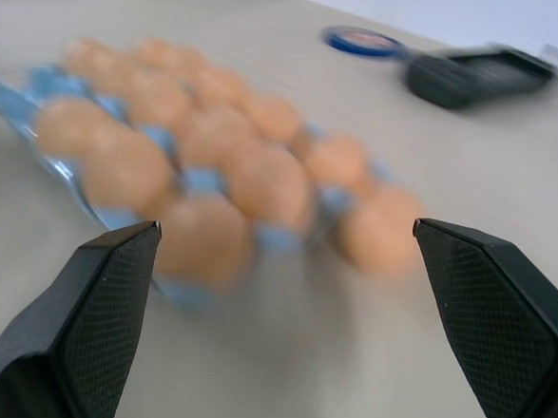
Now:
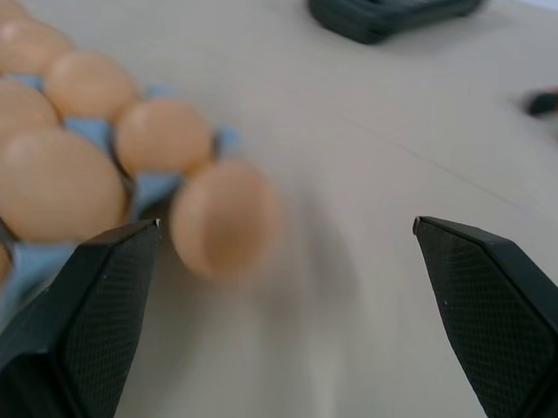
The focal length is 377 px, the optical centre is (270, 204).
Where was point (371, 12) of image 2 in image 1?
[456, 84]
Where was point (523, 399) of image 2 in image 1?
on the gripper
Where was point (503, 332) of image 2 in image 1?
on the gripper
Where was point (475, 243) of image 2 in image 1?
on the gripper
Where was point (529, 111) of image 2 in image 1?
out of view
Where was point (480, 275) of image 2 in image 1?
on the gripper
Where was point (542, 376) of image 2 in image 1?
on the gripper
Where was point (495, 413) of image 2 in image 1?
on the gripper
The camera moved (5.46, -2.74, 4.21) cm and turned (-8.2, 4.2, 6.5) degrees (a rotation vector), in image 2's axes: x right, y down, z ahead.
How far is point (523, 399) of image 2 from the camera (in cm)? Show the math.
Same point in image 1: it moves with the camera, so can't triangulate
Depth ≈ 6.1 cm
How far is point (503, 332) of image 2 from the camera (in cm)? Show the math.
Same point in image 1: it moves with the camera, so can't triangulate
Depth ≈ 6.5 cm
